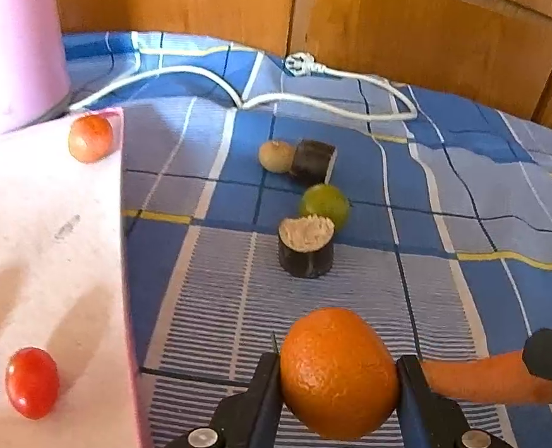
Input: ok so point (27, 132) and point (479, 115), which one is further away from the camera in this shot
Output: point (479, 115)
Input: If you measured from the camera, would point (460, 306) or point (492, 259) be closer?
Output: point (460, 306)
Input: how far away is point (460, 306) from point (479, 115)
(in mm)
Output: 326
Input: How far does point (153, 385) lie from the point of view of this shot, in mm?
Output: 159
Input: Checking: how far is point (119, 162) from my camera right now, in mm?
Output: 234
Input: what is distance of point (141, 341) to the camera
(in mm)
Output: 176
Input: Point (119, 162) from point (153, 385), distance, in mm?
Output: 141
